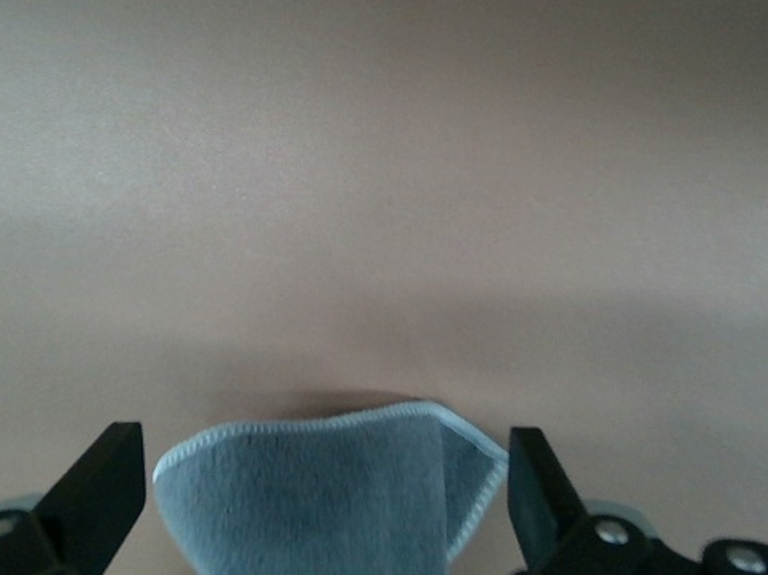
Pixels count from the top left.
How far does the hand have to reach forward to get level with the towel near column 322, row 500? Approx. 44 millimeters.
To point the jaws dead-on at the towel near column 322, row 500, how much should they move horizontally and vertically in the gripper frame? Left by 6 millimeters, down by 44 millimeters.
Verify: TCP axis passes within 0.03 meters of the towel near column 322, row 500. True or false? False.
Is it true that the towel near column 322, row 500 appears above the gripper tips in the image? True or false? False.
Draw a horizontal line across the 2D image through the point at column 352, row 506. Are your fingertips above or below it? Above.
